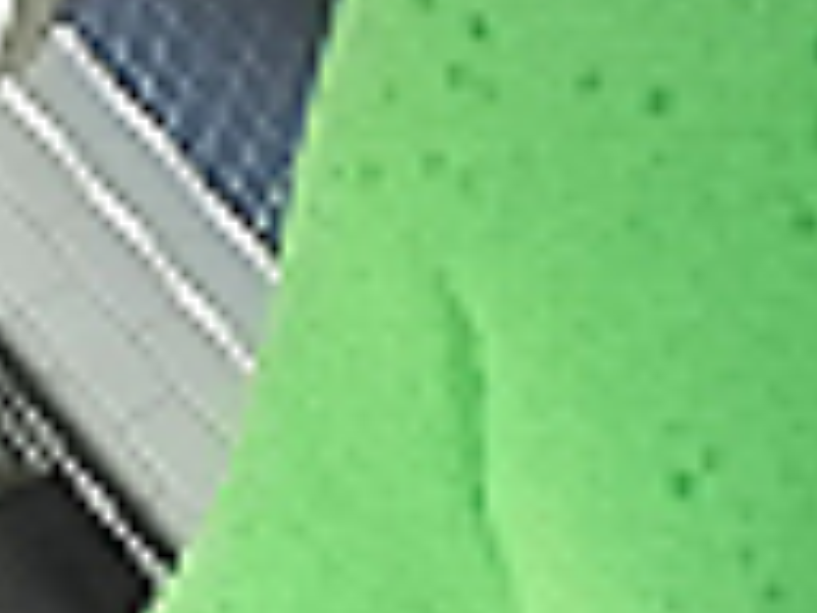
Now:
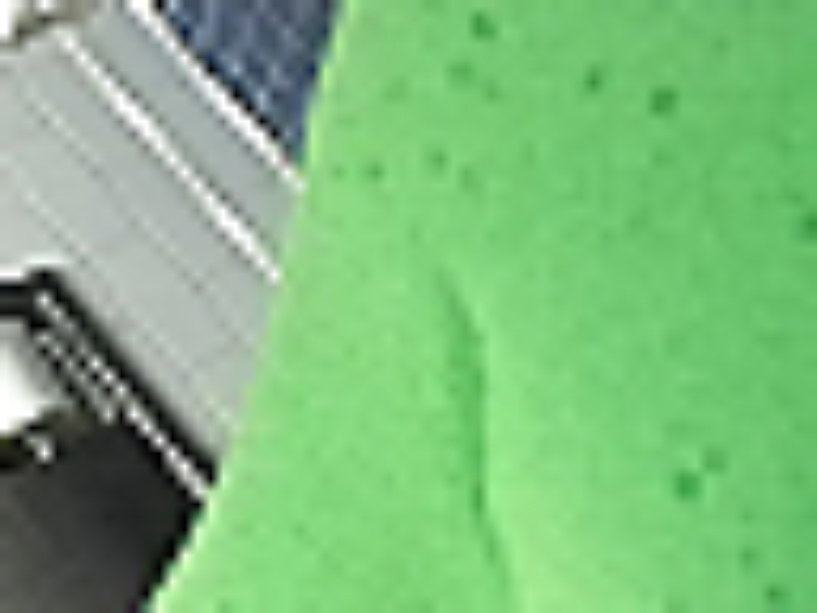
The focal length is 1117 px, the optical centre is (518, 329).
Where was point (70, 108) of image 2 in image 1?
[6, 159]
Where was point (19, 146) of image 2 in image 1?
out of view
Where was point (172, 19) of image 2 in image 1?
[115, 69]
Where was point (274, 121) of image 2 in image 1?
[214, 170]
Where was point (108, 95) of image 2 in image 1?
[46, 145]
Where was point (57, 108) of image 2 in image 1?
out of view
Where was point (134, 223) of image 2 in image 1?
[70, 273]
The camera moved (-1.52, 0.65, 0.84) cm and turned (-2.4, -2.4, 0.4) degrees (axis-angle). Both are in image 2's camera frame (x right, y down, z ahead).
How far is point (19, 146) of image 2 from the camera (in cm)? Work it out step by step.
Same point in image 1: out of view, so can't triangulate
Depth ≈ 114.1 cm
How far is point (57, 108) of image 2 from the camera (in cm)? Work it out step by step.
Same point in image 1: out of view, so can't triangulate
Depth ≈ 118.0 cm
